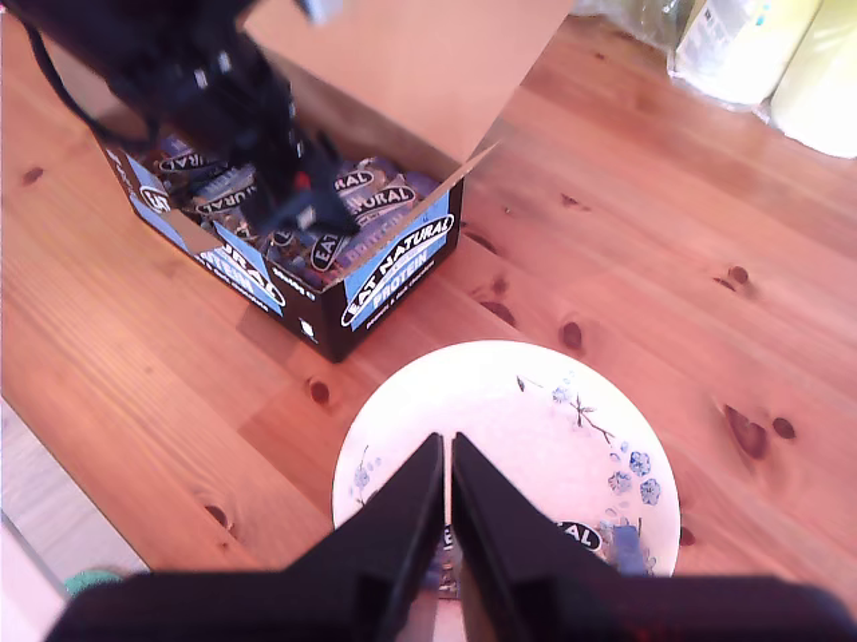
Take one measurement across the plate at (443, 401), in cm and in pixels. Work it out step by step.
Physical size ~ 18.7 cm
Edges: (354, 422), (673, 473)
Apparent size = sqrt((673 - 354)**2 + (473 - 422)**2) = 323 px
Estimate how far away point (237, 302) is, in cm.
45.1
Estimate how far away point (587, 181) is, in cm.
53.4
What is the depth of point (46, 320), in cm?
43.8
